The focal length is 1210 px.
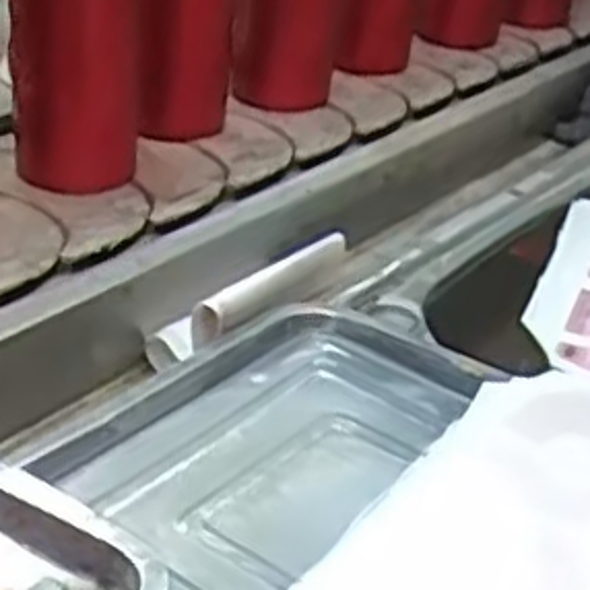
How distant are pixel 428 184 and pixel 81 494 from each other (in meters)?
0.477

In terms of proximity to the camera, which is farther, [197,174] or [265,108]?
[265,108]

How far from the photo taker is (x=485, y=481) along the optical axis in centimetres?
60.1

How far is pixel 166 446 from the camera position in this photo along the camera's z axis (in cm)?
60.5

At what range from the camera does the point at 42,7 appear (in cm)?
78.2

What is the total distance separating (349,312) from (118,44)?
0.255m

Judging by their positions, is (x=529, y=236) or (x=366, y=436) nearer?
(x=366, y=436)

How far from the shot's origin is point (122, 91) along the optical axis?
84.0cm

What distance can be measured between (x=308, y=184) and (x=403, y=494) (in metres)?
0.308

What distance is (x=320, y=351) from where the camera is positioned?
27.25 inches

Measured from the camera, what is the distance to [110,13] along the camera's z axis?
805 millimetres

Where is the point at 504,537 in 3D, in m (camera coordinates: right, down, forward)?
(0.098, 0.114, 0.564)

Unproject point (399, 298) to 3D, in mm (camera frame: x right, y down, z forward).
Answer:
(67, 2, 777)

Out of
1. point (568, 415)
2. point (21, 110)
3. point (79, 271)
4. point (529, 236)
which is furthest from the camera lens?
point (529, 236)

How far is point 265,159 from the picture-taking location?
2.912 feet

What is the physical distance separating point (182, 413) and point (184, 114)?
1.188ft

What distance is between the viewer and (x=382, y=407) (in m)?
0.661

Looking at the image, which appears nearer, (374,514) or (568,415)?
(374,514)

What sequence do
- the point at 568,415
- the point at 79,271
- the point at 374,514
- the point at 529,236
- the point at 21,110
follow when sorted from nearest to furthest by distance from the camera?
the point at 374,514 → the point at 568,415 → the point at 79,271 → the point at 21,110 → the point at 529,236

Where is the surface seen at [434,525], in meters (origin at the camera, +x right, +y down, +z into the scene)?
(0.066, 0.109, 0.567)

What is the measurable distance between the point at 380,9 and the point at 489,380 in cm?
52.5

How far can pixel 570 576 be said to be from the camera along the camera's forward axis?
544 mm
